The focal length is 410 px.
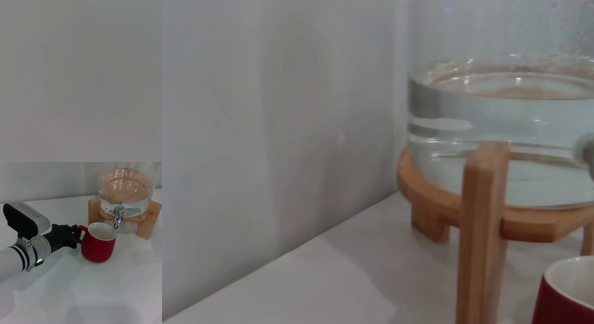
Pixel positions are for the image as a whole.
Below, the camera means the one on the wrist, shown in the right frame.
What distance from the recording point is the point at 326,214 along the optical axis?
0.398 metres

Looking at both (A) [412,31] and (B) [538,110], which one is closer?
(B) [538,110]

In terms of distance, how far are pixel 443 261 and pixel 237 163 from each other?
7.27 inches

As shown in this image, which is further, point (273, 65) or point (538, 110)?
point (273, 65)

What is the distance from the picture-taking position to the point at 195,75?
270mm

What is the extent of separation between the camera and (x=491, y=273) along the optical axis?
214 millimetres

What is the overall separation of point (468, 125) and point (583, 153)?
59 millimetres

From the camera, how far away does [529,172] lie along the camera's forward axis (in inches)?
8.71

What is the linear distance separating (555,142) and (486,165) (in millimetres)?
54

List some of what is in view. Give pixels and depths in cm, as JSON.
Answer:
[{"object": "jar", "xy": [506, 129], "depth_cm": 21.7}]

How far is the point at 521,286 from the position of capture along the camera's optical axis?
1.039ft

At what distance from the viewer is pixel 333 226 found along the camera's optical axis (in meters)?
0.410

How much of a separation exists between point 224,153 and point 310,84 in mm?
91

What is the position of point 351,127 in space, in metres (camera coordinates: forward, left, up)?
(0.392, 0.021, 0.035)

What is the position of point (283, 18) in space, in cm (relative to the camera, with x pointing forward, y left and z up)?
(30.5, 6.6, 10.7)

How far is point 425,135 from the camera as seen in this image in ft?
0.823

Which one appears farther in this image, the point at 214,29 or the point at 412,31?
the point at 412,31

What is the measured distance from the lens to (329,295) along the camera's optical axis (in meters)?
0.312
